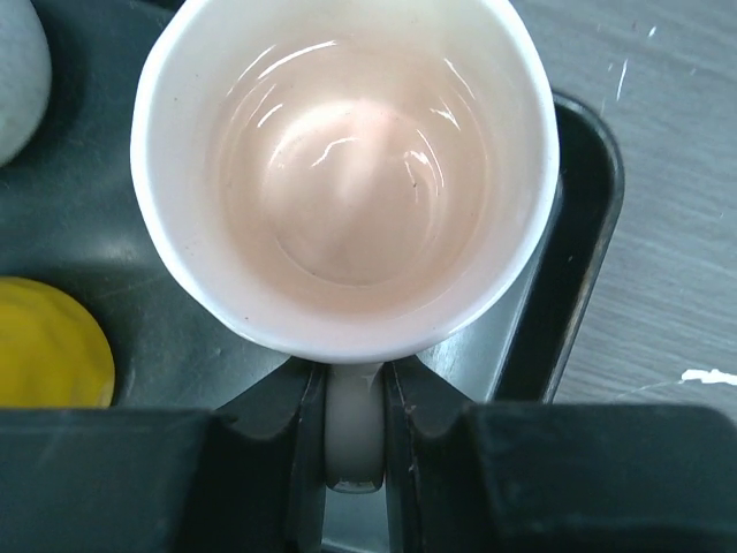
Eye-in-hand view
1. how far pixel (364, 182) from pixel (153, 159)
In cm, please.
Straight line: 6.0 cm.
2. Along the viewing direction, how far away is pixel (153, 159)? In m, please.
0.093 m.
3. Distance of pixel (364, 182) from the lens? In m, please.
0.133 m.
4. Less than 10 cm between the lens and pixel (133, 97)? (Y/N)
N
